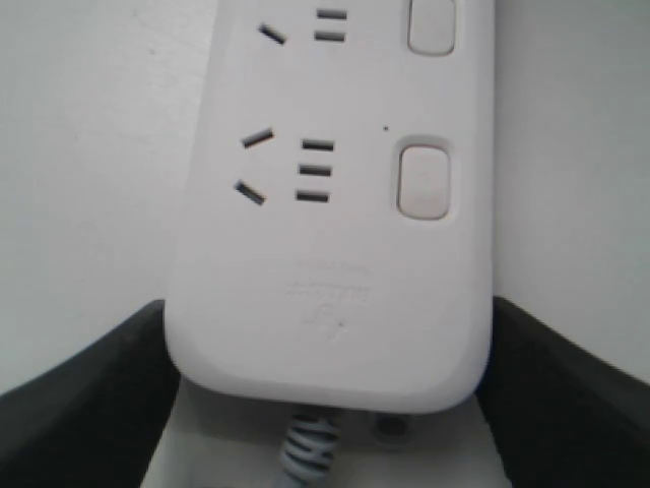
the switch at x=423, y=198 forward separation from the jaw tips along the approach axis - 0.9 centimetres
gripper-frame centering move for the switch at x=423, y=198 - 2.1 centimetres right, 3.6 centimetres up
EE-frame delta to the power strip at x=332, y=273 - 0.0 centimetres right, 2.2 centimetres up, 0.2 centimetres back
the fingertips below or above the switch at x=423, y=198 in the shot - below
